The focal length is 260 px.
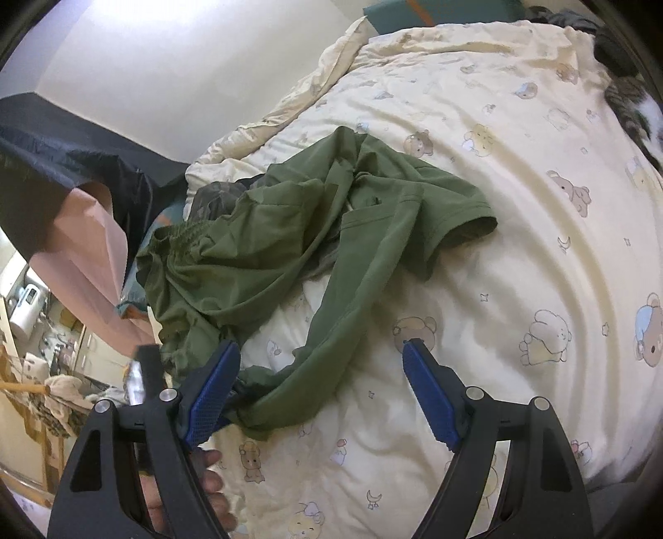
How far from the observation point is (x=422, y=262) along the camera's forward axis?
0.780 ft

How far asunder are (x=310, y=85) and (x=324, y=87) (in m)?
0.055

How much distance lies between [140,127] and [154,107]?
151mm

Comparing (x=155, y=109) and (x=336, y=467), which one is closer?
(x=336, y=467)

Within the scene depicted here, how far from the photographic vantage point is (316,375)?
234mm

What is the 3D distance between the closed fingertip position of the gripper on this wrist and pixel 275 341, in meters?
0.247

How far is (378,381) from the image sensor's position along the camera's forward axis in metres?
0.236

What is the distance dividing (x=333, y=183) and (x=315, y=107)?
2.049 ft

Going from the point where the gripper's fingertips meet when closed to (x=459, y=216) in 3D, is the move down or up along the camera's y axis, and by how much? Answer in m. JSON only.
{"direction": "up", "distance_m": 0.087}

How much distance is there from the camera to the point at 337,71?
76.0 cm

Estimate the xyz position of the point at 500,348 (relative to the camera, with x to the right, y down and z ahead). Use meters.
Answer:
(0.145, 0.060, 0.165)

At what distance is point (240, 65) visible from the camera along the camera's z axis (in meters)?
1.043

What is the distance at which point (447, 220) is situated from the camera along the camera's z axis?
0.196 meters

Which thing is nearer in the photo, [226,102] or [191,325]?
[191,325]

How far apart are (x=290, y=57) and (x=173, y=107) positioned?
74.9 centimetres

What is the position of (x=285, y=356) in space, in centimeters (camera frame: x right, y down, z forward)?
(-5.0, 11.0, 33.4)

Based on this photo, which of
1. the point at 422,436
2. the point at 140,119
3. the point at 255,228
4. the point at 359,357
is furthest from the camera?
the point at 140,119

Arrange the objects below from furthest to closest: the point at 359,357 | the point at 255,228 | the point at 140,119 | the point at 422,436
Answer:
the point at 140,119
the point at 255,228
the point at 359,357
the point at 422,436

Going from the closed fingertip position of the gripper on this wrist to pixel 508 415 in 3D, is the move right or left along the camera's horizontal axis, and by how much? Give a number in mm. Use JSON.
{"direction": "right", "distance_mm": 60}

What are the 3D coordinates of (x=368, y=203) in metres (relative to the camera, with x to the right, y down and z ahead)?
(0.058, -0.091, 0.311)

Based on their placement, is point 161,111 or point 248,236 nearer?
point 248,236

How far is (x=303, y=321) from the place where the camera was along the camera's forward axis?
0.343m

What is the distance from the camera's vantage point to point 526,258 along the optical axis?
16.5cm

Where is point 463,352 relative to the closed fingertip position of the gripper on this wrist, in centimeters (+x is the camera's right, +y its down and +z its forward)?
(12.1, 3.0, 6.1)

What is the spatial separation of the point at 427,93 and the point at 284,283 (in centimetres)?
47.2

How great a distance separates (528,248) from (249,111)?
5.128 feet

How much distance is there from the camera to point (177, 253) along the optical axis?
0.454m
